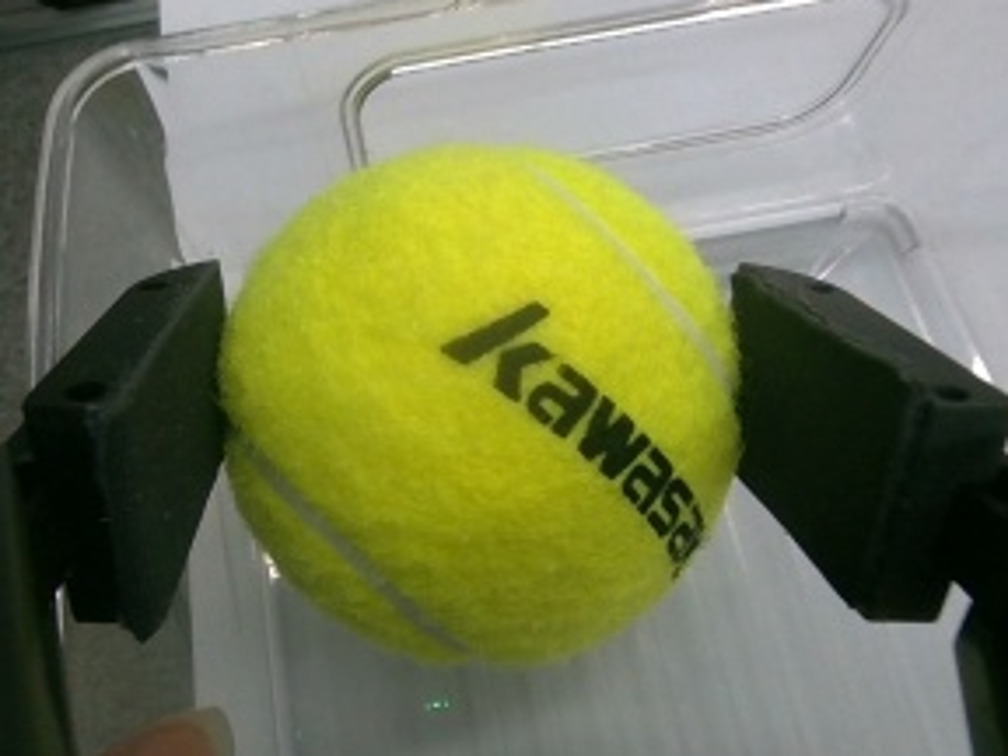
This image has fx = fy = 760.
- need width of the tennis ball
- Approximately 5.3 centimeters
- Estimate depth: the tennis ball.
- Approximately 6.7 centimeters
